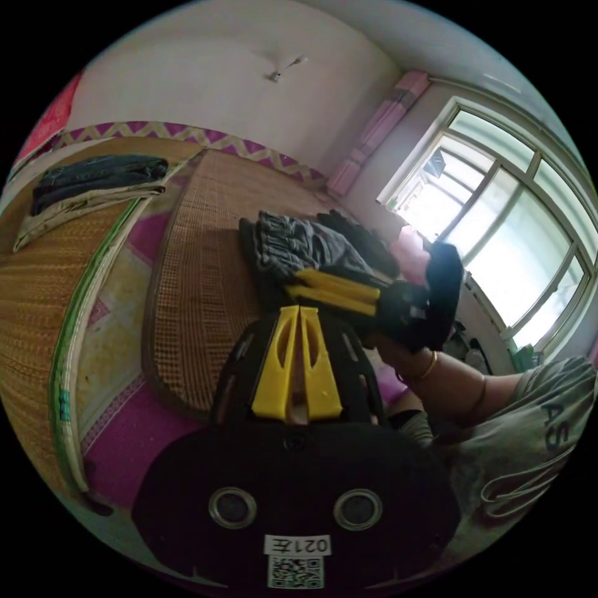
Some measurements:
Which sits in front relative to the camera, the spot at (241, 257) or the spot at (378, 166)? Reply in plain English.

It's the spot at (241, 257).

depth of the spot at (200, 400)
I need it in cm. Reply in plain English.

Maybe 16 cm.

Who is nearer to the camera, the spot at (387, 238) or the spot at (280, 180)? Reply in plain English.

I'd say the spot at (280, 180).

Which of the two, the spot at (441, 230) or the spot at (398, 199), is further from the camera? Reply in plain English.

The spot at (398, 199) lies farther out.

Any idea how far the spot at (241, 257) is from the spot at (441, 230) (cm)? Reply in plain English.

Close to 195 cm.

